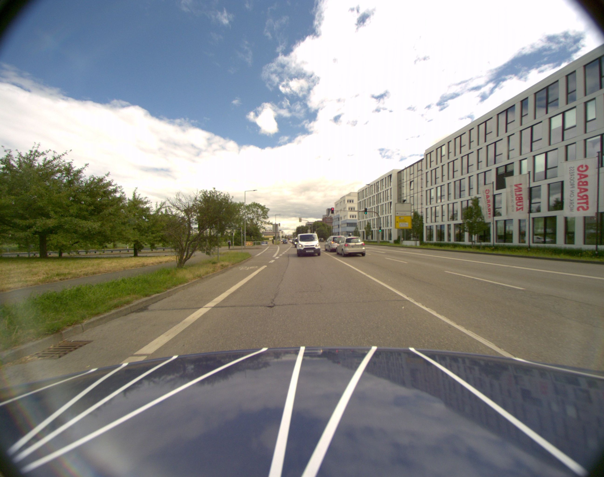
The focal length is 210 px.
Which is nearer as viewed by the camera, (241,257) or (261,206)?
(241,257)

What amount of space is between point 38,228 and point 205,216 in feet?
32.7

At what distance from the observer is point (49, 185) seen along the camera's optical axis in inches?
456

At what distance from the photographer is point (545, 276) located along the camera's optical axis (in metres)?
7.58

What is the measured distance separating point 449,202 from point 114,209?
4336 centimetres

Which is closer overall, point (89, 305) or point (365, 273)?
point (89, 305)

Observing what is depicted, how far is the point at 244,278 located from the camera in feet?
30.3

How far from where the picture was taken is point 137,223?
60.8ft

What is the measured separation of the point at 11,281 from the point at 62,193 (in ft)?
22.4

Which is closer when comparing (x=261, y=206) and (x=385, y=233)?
(x=385, y=233)

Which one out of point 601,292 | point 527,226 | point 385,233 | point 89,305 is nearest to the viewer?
point 89,305

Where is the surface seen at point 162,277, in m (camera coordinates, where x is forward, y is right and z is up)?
(7.53, -5.00, -1.32)

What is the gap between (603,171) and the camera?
61.9ft

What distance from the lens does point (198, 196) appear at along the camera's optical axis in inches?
354

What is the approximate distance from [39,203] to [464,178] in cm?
4515

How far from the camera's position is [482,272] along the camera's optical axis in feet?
28.6

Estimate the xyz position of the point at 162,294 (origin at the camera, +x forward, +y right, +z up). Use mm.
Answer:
(6113, -4046, -1552)

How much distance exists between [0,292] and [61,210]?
7.28m

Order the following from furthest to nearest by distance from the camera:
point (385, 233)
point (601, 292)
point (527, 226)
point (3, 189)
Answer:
point (385, 233), point (527, 226), point (3, 189), point (601, 292)

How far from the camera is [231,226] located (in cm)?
1003

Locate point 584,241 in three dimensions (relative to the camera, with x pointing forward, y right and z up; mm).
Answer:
(20294, 26930, -64)

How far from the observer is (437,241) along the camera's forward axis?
128ft

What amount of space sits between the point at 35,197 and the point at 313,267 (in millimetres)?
14661
